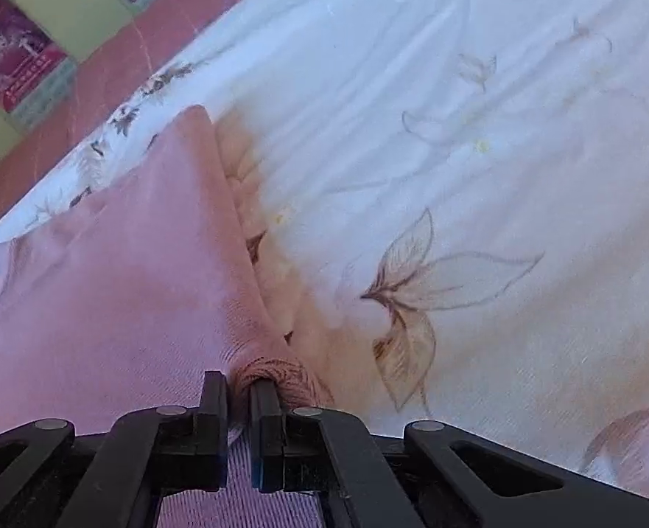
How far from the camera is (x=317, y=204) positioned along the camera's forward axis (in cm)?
21.4

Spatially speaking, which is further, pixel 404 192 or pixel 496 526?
pixel 404 192

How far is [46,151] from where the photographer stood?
1.504 m

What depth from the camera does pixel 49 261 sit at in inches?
12.23

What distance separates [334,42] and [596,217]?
0.187 m

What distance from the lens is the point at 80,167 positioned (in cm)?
37.5

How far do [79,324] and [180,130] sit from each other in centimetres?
11.6

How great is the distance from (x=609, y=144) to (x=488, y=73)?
2.61 inches

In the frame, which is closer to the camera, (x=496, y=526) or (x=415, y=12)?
(x=496, y=526)

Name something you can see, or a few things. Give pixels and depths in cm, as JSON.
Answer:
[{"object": "floral bedsheet", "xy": [572, 54], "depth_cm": 18.4}]

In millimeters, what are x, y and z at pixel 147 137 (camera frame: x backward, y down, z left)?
(-340, -83, 114)

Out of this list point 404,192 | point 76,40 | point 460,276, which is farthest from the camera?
point 76,40

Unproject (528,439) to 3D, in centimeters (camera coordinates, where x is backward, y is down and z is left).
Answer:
(-12.2, 4.2, -5.0)

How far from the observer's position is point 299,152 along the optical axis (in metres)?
0.241

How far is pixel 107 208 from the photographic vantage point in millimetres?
298

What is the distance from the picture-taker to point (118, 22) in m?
2.104

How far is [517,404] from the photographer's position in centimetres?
12.9

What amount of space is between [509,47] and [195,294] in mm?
159
